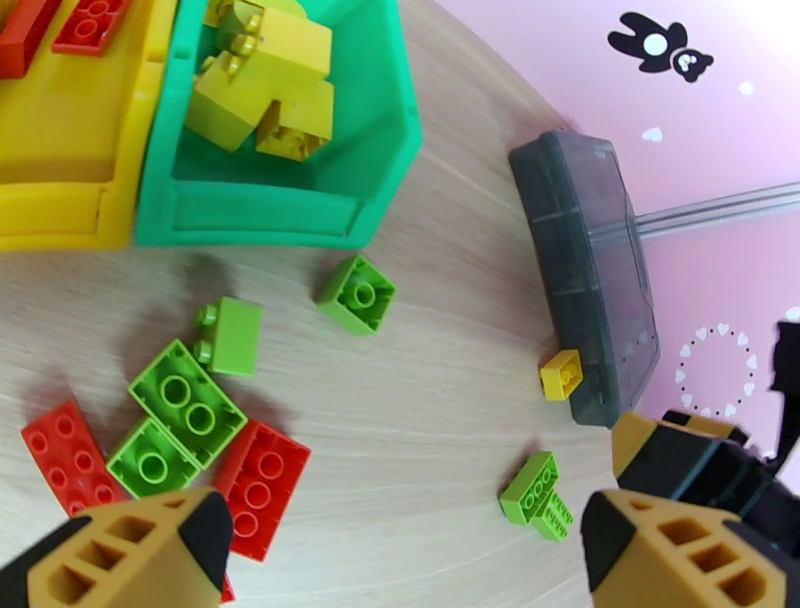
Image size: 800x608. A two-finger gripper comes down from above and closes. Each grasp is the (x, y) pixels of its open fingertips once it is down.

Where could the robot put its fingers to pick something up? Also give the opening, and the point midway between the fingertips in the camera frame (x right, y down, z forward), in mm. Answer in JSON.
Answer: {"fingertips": [[492, 485], [517, 533]], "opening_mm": 69, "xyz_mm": [84, 165, 313]}

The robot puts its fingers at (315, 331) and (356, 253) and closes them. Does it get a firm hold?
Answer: No

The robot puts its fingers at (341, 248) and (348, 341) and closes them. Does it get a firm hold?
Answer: No

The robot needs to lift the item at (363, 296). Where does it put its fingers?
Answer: [[320, 357], [387, 262]]

